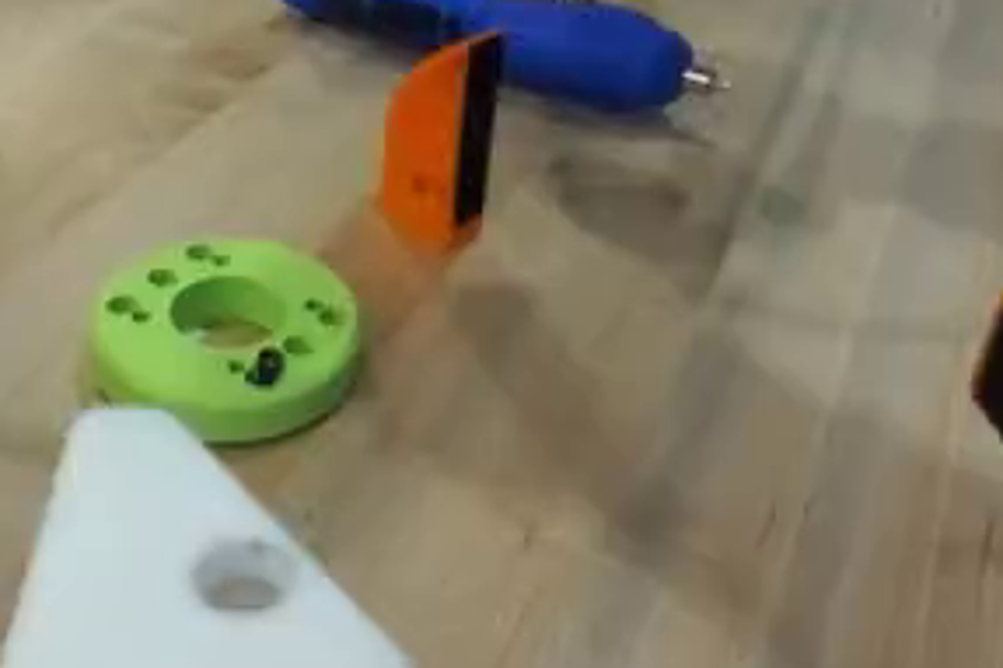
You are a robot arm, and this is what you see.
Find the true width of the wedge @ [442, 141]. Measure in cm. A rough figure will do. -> 4
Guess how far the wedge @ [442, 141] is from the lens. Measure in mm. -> 472
